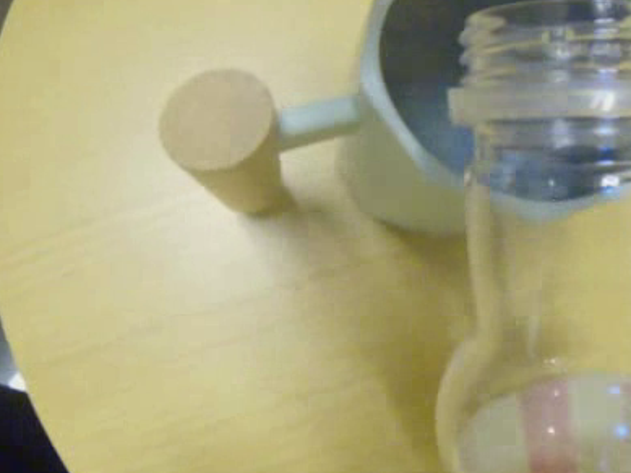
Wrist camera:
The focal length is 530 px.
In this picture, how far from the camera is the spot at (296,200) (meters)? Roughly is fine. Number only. 0.22
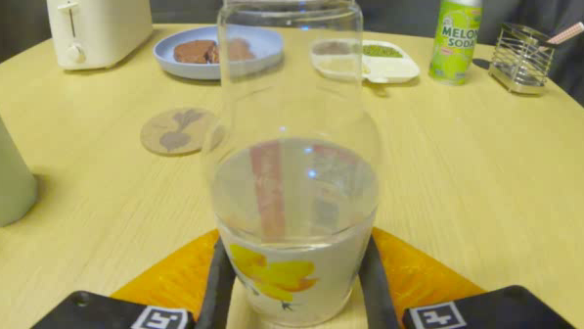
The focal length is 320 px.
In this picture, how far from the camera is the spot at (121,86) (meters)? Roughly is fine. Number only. 0.39
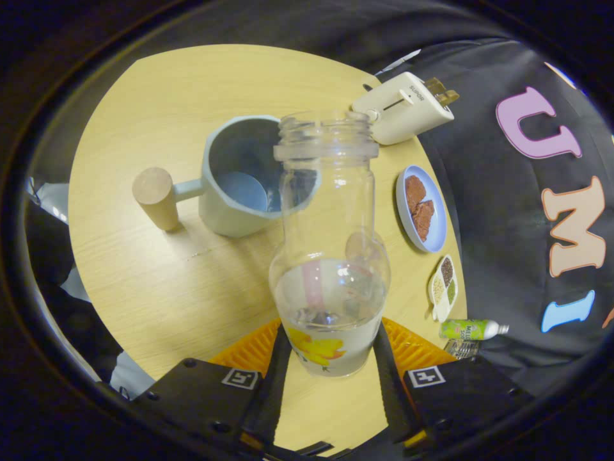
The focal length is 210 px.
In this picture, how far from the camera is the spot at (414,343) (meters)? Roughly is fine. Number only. 0.09
